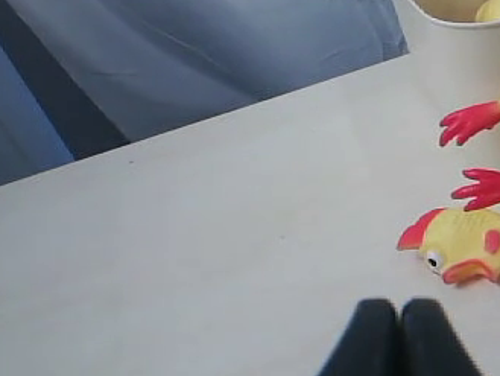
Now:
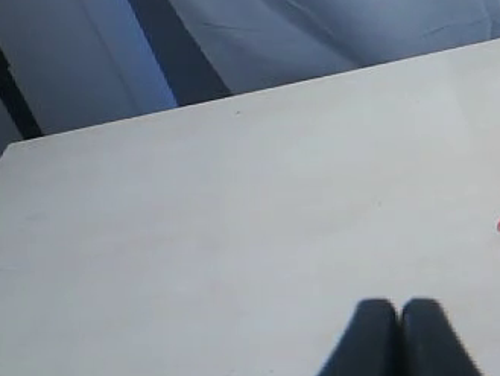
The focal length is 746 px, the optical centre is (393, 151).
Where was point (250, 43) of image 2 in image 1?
[142, 88]
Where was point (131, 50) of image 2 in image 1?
[18, 108]
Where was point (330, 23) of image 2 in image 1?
[223, 60]
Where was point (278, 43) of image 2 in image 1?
[173, 85]
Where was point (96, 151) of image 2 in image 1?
out of view
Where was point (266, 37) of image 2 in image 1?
[159, 80]
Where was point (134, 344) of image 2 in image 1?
out of view
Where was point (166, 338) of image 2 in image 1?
out of view
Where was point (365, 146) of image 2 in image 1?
[264, 182]
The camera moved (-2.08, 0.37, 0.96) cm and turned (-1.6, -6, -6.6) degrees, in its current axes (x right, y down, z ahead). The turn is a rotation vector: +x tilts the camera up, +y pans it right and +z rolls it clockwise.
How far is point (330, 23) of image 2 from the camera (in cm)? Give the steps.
In image 1: (223, 60)
Lens distortion: small
Corrected for the turn = (223, 60) rotated by (1.6, 6, 6.6) degrees = (315, 26)
Shift in x = 315 − 330 = -15 px
Pixels from centre = 315 − 393 = -78 px
Depth = (focal length × move right − pixels from centre × move ahead) ÷ shift = (746 × (-2.08) − (-78) × 0.96) ÷ (-15) = (-1551.68 − (-74.88)) ÷ (-15) = -1476.8 ÷ (-15) = 98.5 cm
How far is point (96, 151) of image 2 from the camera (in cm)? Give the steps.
In image 1: out of view, so can't triangulate
Estimated depth ≈ 73.6 cm
